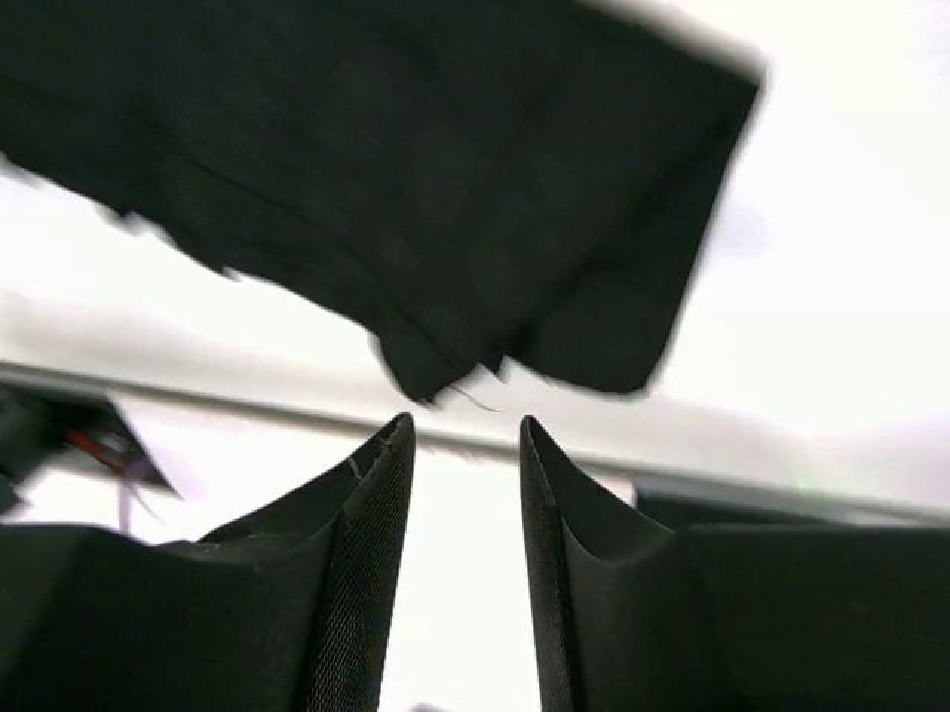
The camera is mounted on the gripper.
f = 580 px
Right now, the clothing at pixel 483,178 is 5.6 in from the gripper tips.
